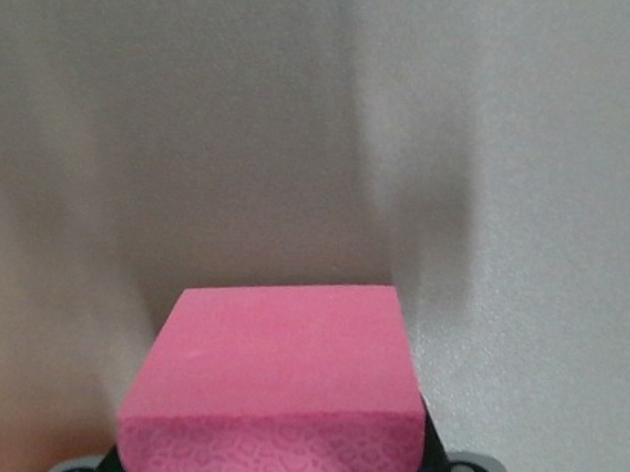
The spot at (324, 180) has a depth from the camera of 17cm.
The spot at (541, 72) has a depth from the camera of 16cm.
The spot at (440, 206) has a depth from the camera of 17cm.
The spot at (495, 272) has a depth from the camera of 17cm.
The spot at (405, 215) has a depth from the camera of 17cm.
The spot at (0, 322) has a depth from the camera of 18cm.
